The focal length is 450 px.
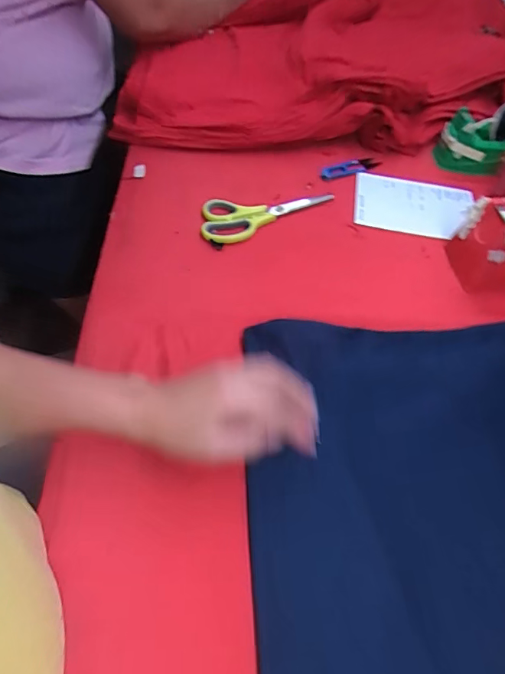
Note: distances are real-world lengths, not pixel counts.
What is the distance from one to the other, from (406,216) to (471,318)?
0.166 meters

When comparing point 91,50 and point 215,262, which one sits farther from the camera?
point 91,50

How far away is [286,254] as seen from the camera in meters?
0.533

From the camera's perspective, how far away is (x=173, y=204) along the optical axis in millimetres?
575

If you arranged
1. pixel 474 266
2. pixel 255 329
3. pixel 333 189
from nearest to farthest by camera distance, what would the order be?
pixel 255 329, pixel 474 266, pixel 333 189

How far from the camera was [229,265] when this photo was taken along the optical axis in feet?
1.716

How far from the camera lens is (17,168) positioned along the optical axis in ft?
2.218

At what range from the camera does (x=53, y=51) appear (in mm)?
630

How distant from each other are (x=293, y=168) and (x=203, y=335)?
12.00 inches

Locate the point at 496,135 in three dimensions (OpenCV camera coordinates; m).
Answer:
(0.364, -0.300, 0.665)

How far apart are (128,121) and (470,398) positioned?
0.561 metres

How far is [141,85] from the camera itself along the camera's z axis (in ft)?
2.004

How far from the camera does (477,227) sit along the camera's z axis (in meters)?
0.512

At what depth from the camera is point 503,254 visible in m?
0.493

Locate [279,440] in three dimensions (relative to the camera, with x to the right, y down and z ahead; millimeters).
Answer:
(21, 79, 343)

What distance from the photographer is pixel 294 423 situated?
1.153ft

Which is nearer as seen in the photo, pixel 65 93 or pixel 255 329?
pixel 255 329

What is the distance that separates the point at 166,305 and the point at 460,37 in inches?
31.66

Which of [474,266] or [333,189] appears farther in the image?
[333,189]

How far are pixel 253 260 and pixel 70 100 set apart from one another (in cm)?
40.3

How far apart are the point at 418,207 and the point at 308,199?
0.511 feet

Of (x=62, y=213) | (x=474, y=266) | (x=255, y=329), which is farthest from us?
(x=62, y=213)

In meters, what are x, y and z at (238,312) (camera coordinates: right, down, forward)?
(-0.016, -0.027, 0.490)
